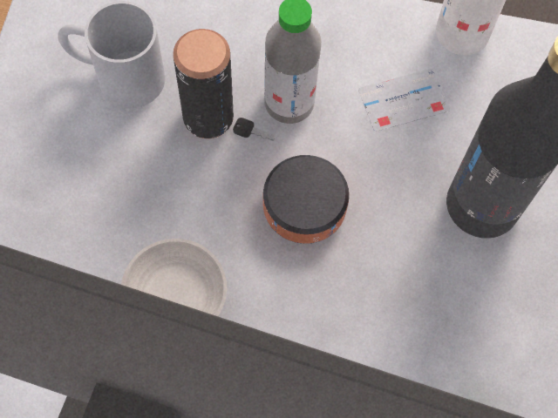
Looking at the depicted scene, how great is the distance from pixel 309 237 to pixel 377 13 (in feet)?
0.936

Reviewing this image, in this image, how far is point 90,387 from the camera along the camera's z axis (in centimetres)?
65.8

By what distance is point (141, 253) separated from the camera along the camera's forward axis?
915 millimetres

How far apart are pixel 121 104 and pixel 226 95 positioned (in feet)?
0.445

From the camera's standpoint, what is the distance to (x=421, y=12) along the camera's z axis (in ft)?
3.455

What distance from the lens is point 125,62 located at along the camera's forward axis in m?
0.915

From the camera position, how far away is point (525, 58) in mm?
1034

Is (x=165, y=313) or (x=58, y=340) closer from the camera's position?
(x=165, y=313)

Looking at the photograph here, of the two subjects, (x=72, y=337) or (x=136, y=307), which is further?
(x=72, y=337)

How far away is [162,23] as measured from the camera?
1041mm

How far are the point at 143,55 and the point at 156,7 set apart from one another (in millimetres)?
149

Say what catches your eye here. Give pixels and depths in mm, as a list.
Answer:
- bottle (291, 63): 886 mm
- can (305, 198): 929 mm

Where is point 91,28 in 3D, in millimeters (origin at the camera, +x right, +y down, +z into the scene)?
(-185, -179, 940)

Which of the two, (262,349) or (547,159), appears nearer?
(262,349)

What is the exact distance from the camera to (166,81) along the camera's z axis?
1.014 meters

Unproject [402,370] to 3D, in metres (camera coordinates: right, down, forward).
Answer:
(0.117, 0.154, 0.903)

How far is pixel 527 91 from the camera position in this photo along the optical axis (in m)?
0.751

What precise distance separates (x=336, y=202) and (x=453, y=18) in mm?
235
